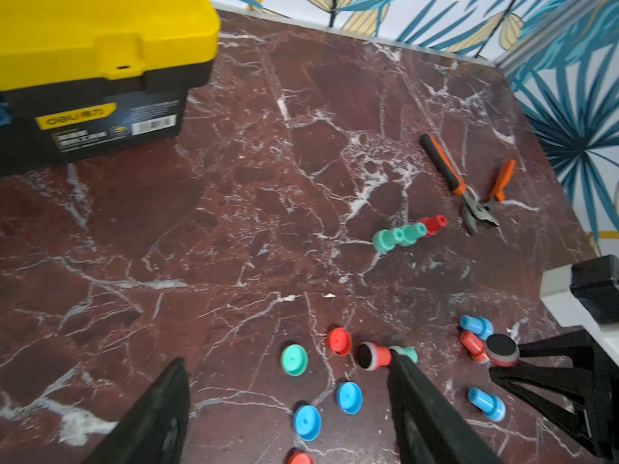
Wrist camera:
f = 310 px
Q: How far off is the yellow toolbox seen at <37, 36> from the hand's fingertips, in centimetres?
A: 21.0cm
Q: In this image, is the red cap seen at <340, 337> less than 40cm from the tips of the fingers? Return a boolean.
A: true
